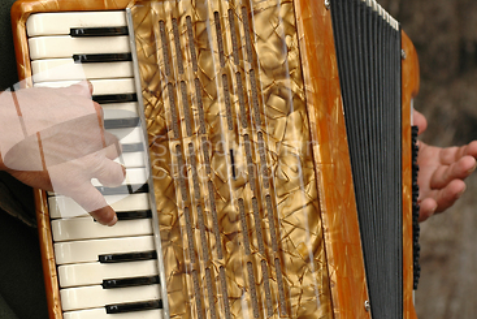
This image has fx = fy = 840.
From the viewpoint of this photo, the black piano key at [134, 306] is 29 inches away.
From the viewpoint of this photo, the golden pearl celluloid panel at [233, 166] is 28 inches away.
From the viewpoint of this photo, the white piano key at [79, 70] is 29 inches away.
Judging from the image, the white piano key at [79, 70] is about 3 inches long.
